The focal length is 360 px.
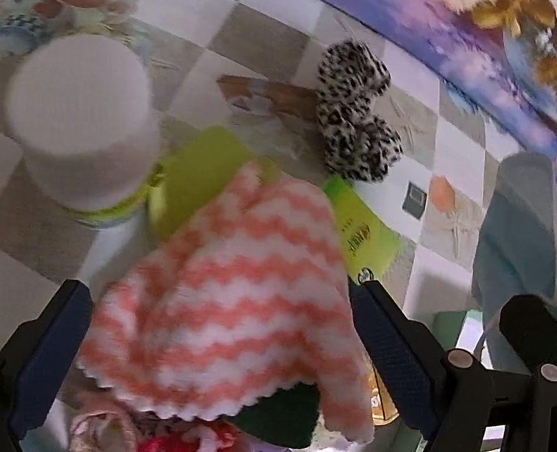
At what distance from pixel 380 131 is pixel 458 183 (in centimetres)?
10.8

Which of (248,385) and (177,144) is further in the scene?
(177,144)

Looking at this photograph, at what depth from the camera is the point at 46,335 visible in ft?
0.247

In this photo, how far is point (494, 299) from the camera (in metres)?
0.130

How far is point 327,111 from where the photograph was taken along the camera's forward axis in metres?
0.221

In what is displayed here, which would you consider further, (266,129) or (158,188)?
(266,129)

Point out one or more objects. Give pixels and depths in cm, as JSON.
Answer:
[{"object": "striped cloth", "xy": [228, 300], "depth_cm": 14.3}]

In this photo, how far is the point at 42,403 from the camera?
67 millimetres

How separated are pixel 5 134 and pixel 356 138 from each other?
22.8 centimetres

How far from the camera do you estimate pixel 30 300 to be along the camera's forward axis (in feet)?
0.533

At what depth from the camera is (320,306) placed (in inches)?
5.60

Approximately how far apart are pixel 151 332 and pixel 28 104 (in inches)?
4.34

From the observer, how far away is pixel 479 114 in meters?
0.325

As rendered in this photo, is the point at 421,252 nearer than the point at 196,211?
No

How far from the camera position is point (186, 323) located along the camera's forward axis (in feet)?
0.462

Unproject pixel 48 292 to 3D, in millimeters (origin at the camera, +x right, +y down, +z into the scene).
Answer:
(-124, 40, 167)

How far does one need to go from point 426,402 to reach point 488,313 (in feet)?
0.265

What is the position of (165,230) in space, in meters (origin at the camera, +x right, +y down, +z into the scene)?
(-0.062, 0.003, 0.194)
